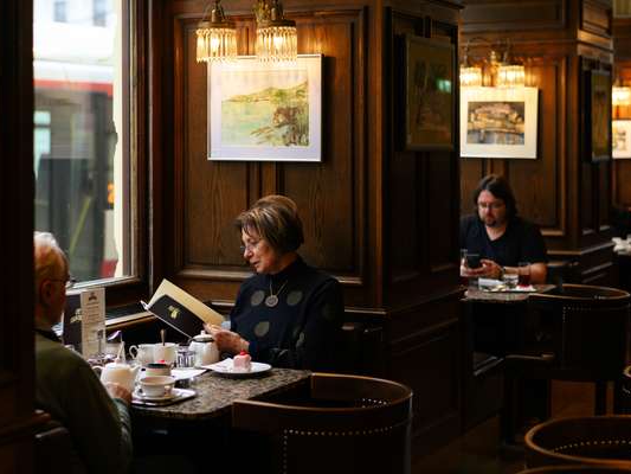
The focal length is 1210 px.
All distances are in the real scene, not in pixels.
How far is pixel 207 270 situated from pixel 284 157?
2.40 feet

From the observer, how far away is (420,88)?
6.08 metres

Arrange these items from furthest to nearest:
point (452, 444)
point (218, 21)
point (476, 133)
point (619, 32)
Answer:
1. point (619, 32)
2. point (476, 133)
3. point (452, 444)
4. point (218, 21)

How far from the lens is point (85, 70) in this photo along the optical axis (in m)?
5.71

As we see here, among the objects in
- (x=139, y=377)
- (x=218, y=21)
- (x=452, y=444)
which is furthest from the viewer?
(x=452, y=444)

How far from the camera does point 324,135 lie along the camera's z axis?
5832mm

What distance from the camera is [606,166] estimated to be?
390 inches

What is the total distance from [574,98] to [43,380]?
6365 millimetres

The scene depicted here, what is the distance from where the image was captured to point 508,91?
9059mm

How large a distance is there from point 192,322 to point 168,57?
1.51 metres

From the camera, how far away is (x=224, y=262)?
612 cm

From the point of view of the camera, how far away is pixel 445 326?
21.3ft

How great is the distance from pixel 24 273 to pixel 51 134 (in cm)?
257

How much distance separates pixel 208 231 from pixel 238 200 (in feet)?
0.77

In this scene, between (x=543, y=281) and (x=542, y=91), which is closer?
(x=543, y=281)

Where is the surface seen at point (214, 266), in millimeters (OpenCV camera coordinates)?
(-511, 147, 6131)

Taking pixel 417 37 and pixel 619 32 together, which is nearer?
pixel 417 37

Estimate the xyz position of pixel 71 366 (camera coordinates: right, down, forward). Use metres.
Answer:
(-0.73, 0.39, 3.64)

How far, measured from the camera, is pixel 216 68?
5995mm

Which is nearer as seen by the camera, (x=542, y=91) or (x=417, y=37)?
(x=417, y=37)

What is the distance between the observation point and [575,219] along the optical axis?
923 centimetres

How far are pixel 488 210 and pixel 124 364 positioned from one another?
382 cm

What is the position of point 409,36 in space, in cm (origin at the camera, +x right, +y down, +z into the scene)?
(46, -98, 590)
